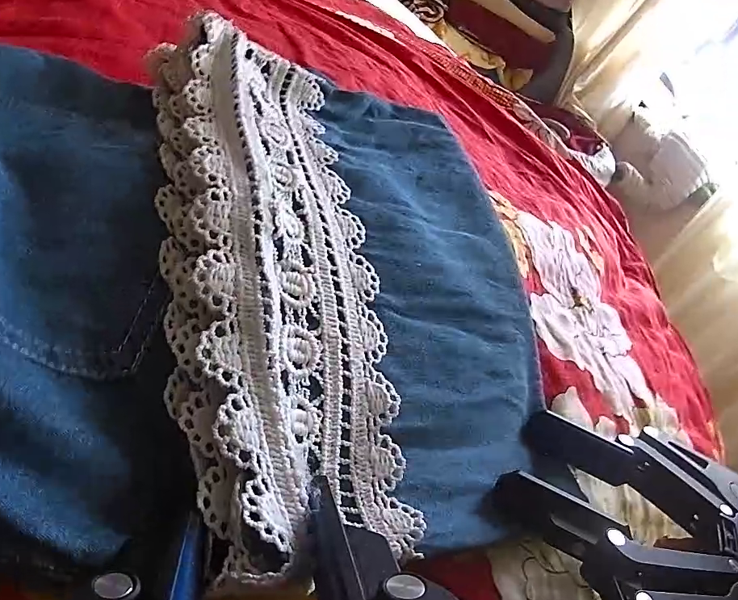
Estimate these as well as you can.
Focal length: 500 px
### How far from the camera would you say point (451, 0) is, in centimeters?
~157.4 centimeters.

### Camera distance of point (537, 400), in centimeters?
~20.4 centimeters.

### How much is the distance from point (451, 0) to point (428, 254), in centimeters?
~178.8 centimeters.

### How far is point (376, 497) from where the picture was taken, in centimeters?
~12.5 centimeters.

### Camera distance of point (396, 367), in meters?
~0.153 meters.

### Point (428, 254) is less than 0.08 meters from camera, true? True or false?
False.

